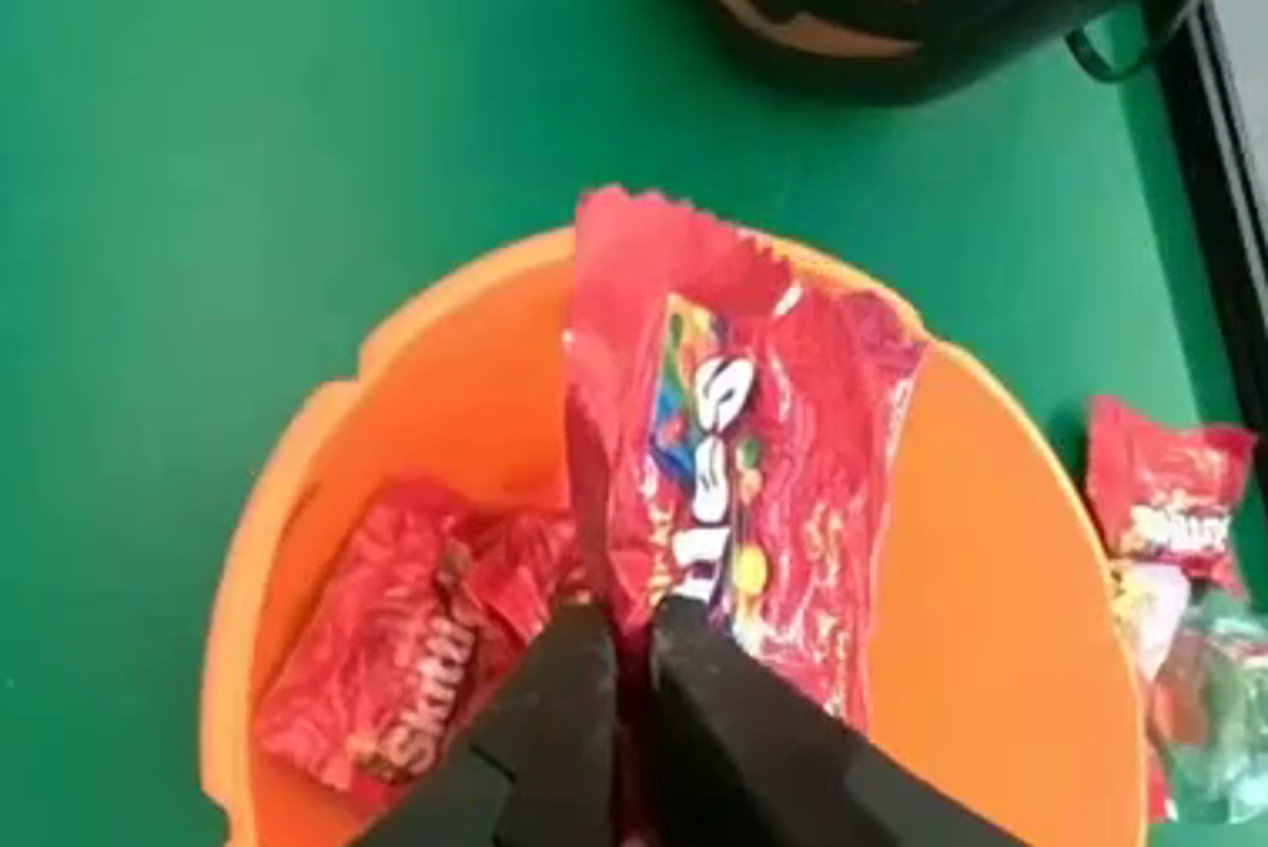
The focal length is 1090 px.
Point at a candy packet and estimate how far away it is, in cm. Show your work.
Position in the image: (429, 610)
Edges: (332, 785), (488, 512)
Span in pixels = √((488 - 332)² + (785 - 512)²) = 314 px
Actual span ≈ 8.1 cm
Distance from the camera = focal length · actual span / span in pixels = 1090 · 8.1 / 314 = 28.1 cm
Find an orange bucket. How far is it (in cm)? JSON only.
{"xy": [1002, 671], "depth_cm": 23.2}
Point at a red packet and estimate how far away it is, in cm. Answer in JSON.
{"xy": [1165, 473], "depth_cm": 39.6}
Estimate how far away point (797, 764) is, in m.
0.071
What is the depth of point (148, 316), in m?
0.288
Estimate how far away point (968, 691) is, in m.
0.239
